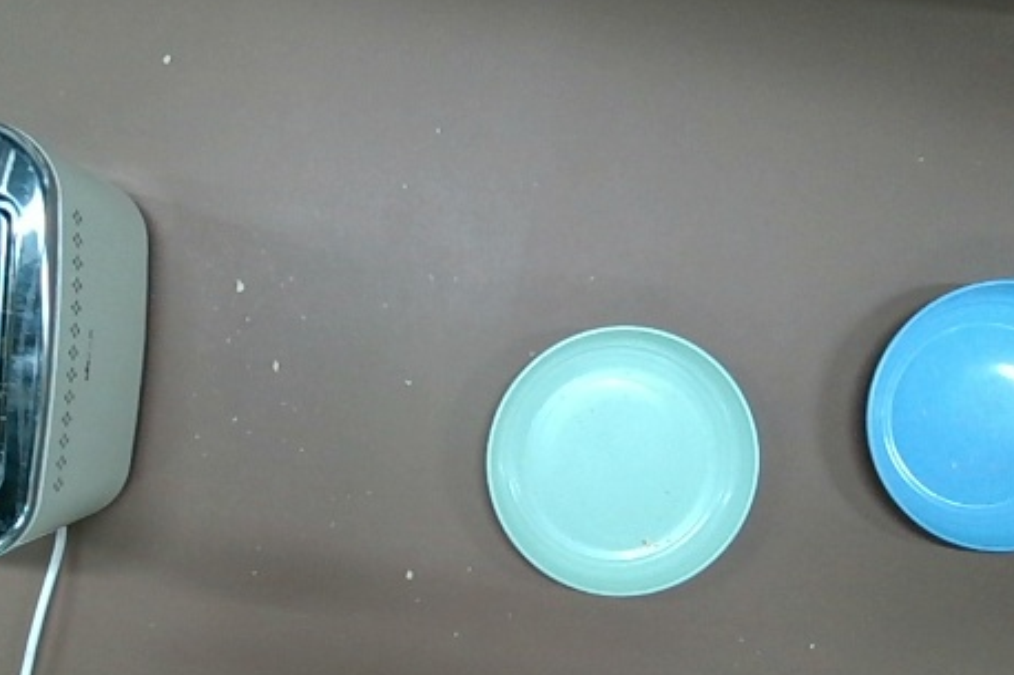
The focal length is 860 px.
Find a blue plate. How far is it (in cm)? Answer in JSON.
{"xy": [988, 383], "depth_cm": 62.9}
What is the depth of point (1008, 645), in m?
0.648
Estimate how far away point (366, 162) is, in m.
0.642
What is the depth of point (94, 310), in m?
0.535
